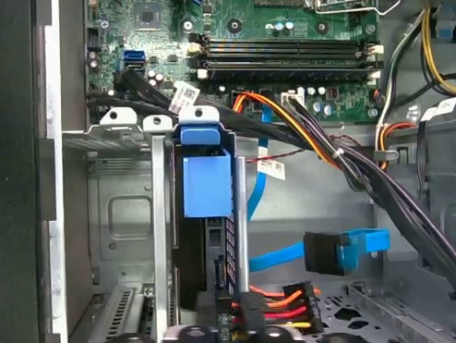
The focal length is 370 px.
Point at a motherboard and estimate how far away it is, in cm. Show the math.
Pixel: (219, 17)
Endpoints: (87, 31), (377, 31)
Apparent size = 377 − 87 = 290 px
Actual size ≈ 24.4 cm
Distance = focal length × actual size ÷ apparent size = 370 × 24.4 ÷ 290 = 31.1 cm
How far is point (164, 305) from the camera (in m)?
0.162
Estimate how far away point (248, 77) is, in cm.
28.8
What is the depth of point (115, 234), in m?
0.308
